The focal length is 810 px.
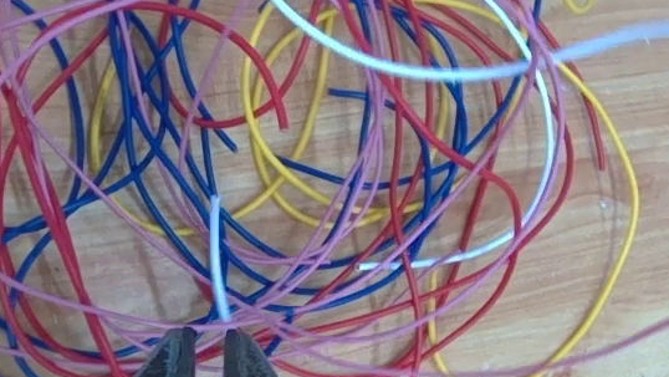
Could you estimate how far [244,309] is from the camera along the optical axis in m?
0.210

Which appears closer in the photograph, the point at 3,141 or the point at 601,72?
the point at 3,141

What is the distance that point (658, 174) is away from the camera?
11.43 inches

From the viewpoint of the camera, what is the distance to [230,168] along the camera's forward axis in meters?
0.216

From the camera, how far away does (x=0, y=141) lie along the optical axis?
187 mm

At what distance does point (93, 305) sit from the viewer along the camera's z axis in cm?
19.3

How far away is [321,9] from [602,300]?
0.427ft

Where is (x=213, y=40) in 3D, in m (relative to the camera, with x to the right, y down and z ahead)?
(-0.033, -0.039, 0.216)

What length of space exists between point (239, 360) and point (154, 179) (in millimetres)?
93

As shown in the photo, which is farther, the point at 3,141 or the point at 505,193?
the point at 505,193

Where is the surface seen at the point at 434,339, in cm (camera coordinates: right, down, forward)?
(2.8, 4.4, 24.1)

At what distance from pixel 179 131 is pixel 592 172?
0.140m

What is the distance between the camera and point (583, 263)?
27.1 cm

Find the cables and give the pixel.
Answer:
(245, 97)

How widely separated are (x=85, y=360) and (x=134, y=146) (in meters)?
0.055

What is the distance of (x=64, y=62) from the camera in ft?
0.645

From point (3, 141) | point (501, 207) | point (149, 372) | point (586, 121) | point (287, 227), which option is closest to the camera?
point (149, 372)

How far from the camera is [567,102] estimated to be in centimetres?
27.5
